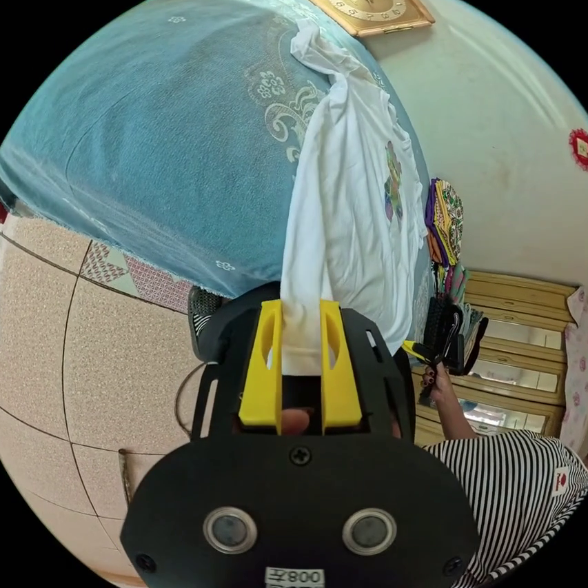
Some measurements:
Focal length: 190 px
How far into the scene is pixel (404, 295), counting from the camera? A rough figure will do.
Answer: 48 cm
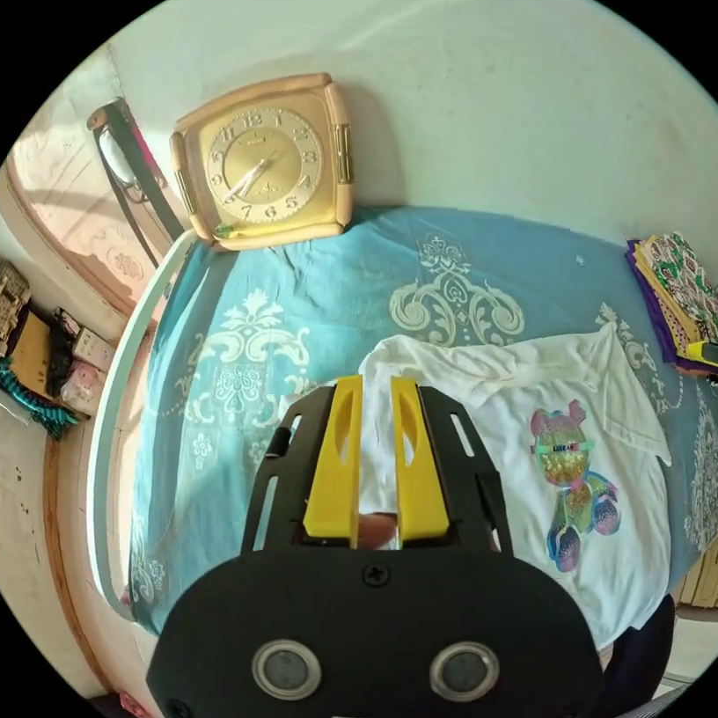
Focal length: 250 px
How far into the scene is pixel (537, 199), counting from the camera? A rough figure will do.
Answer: 47 cm
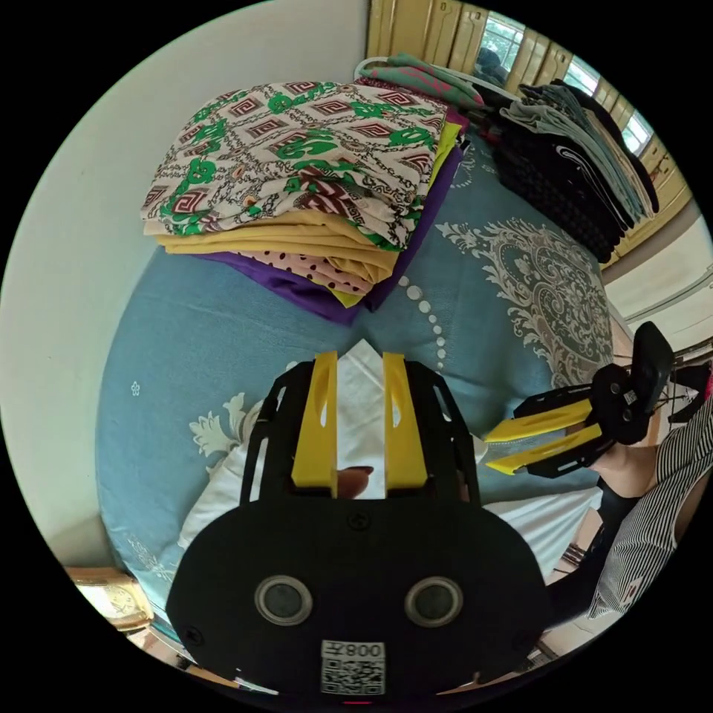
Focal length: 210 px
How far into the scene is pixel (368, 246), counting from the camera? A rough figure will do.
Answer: 14 cm
